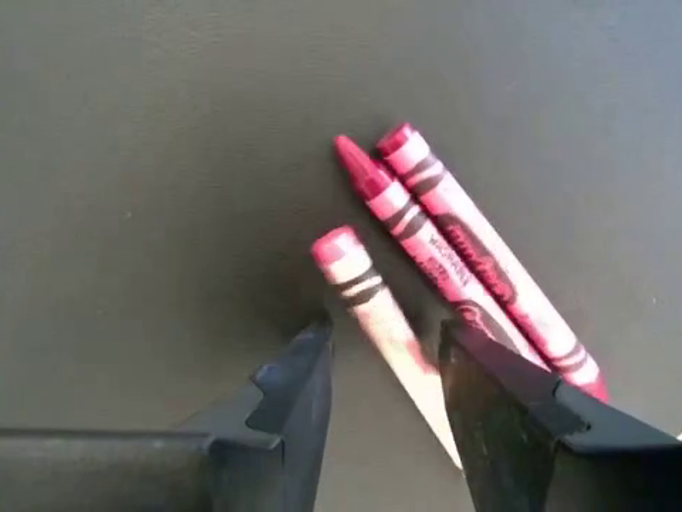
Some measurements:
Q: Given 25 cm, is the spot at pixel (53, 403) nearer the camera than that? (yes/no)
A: Yes.
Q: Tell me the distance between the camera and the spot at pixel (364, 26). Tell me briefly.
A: It's about 9.5 cm away.
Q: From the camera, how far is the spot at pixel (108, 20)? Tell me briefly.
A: Somewhere near 8.6 cm.
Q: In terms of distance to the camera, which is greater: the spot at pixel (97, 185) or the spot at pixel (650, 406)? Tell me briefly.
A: That's the spot at pixel (650, 406).
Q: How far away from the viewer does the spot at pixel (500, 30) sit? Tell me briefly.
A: Close to 10.1 cm.
